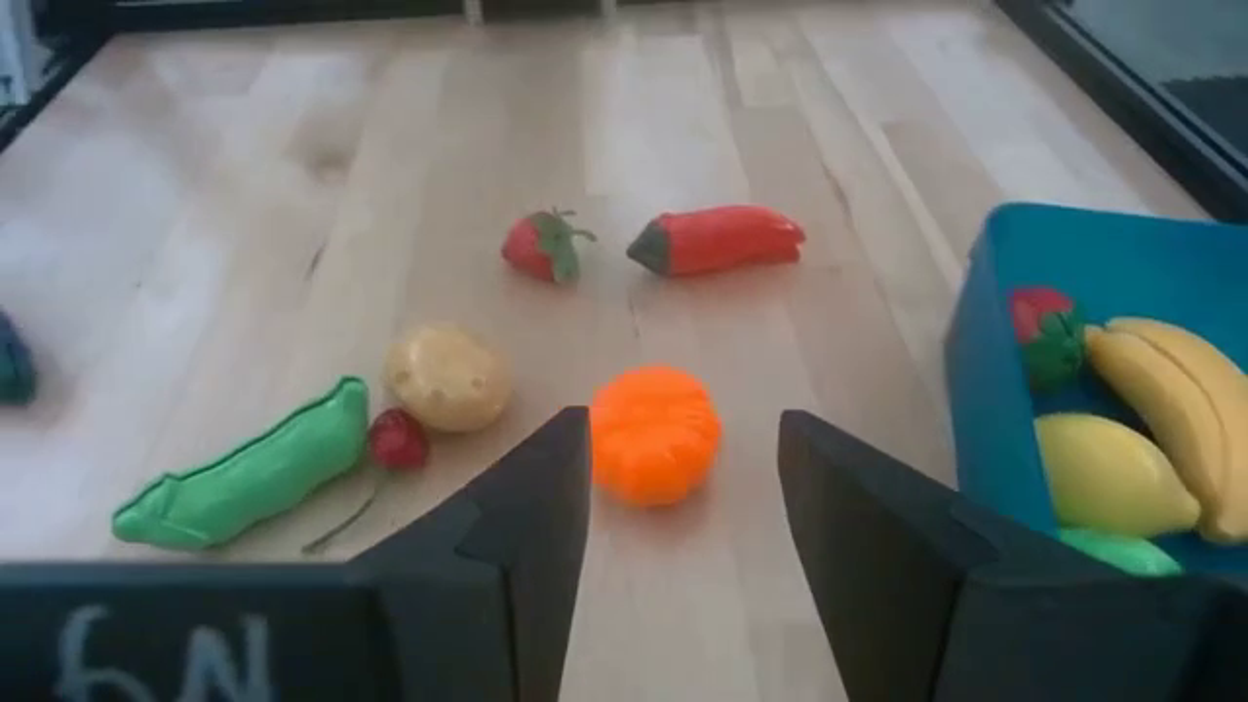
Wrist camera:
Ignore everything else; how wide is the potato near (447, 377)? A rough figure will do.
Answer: 52 millimetres.
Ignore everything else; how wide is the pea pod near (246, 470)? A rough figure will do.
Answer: 29 millimetres.
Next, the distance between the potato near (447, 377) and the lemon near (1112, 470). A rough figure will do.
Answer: 232 millimetres.
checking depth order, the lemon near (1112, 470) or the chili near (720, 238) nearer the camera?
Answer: The lemon.
